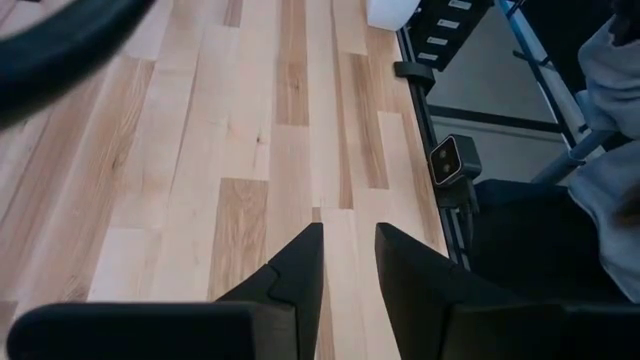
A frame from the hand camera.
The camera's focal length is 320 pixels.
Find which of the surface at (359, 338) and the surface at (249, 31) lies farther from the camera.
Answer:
The surface at (249, 31).
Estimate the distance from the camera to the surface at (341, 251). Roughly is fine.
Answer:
311 mm.
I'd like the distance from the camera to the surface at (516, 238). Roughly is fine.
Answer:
668 mm.
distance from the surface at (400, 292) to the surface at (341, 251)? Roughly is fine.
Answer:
232 mm.
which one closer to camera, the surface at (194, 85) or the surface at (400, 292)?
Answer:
The surface at (400, 292).
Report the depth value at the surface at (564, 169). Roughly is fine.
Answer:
752 mm.
